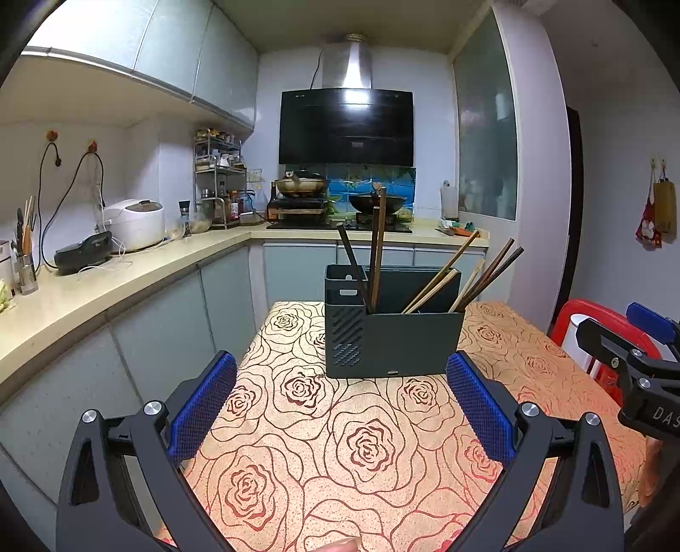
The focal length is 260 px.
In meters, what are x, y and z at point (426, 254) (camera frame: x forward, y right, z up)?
(1.193, 0.410, 0.132)

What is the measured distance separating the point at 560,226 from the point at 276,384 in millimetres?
1220

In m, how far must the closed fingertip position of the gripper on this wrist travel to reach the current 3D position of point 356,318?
0.228

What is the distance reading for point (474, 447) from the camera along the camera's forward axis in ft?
0.793

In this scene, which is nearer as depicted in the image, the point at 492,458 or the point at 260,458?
the point at 492,458

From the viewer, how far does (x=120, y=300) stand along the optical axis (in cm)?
45.8

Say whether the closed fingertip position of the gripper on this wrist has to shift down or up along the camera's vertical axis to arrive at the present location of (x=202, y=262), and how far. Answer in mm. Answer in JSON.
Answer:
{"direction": "up", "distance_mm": 103}

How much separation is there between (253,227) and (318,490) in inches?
53.00

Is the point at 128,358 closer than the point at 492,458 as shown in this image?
No

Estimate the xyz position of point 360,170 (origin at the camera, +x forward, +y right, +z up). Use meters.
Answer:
(1.606, 0.138, 0.733)

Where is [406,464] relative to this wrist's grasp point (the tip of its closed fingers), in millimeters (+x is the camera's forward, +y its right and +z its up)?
(104, 75, -169)

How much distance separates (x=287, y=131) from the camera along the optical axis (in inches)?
56.65

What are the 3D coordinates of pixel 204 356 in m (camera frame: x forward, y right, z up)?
(0.852, -0.499, -0.274)

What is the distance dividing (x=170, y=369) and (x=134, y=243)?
1.786 feet

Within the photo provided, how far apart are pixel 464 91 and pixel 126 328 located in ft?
6.668

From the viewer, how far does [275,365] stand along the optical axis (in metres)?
0.416

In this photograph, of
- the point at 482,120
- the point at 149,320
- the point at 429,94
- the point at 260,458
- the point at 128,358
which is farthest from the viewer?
the point at 429,94

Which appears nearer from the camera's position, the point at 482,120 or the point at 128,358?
the point at 128,358

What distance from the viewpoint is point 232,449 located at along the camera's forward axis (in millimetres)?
244

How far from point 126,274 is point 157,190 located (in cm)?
65.8

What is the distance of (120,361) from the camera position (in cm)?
44.1

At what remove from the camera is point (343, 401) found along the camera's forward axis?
0.341 m

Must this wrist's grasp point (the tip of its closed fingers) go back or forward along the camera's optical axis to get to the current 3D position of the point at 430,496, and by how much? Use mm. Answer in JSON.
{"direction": "forward", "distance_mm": 58}

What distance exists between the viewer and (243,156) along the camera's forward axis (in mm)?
1529

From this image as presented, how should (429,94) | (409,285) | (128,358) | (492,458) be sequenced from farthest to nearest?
(429,94) → (128,358) → (409,285) → (492,458)

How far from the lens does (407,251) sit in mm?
1198

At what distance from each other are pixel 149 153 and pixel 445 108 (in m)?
1.822
